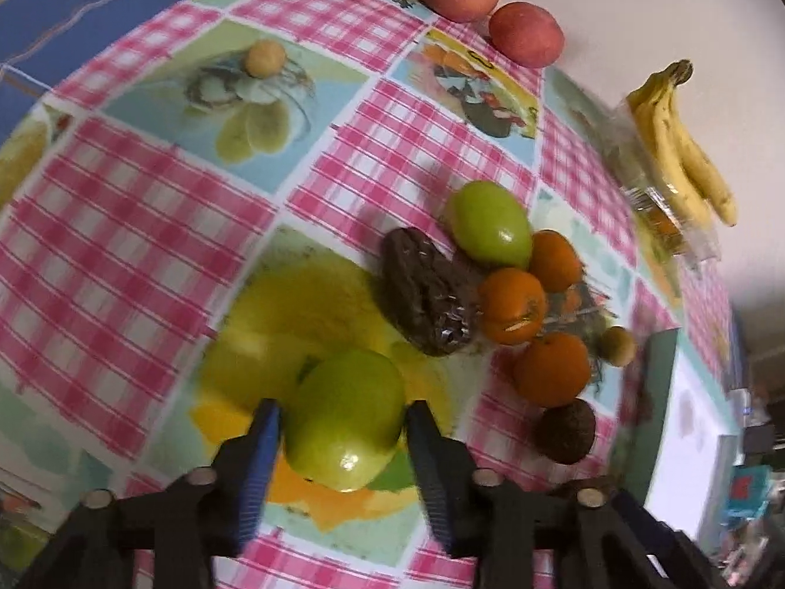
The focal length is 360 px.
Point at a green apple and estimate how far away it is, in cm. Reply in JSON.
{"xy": [345, 428], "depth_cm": 10.2}
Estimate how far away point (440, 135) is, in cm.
19.3
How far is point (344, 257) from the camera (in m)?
0.156
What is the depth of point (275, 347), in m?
0.139
